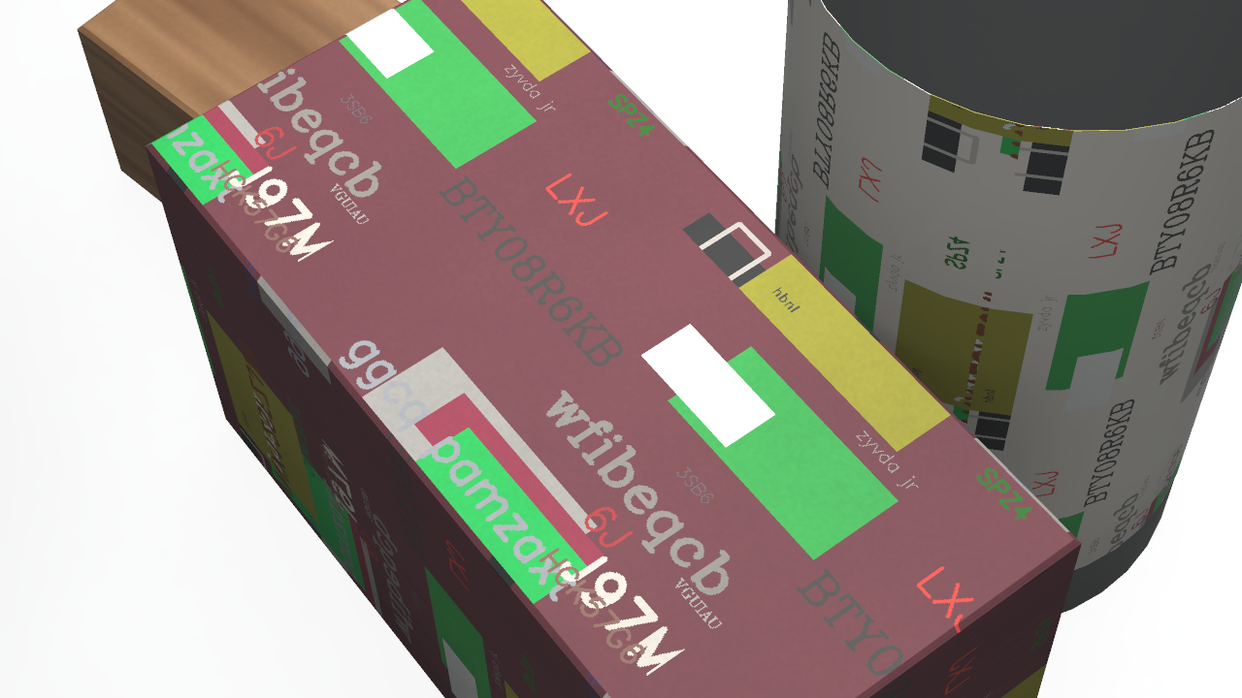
The spot at pixel <917, 125> is how far from the spot at pixel <229, 290> in centimetres? -> 11.6 centimeters
Estimate the distance between the camera and the spot at pixel <228, 84>. Measure in centimetres. -> 40.6 centimeters
Compute the depth of the spot at pixel <1119, 74> in camera coordinates. Measure in centimetres. -> 27.6 centimeters
How far is the spot at pixel <1119, 74> away from the spot at pixel <1182, 665> in centimetres? -> 14.3 centimeters
Less than 20 centimeters from the camera: is that where the spot at pixel <917, 125> is? -> No
At what distance from the camera does the spot at pixel <229, 290> appear in centimetres? -> 35.8 centimeters
checking depth order, the spot at pixel <570, 672> or the spot at pixel <1182, 665> nearer the camera? -> The spot at pixel <570, 672>
Straight-line distance, the spot at pixel <570, 672> to the spot at pixel <114, 69> in centimetres? -> 16.1 centimeters
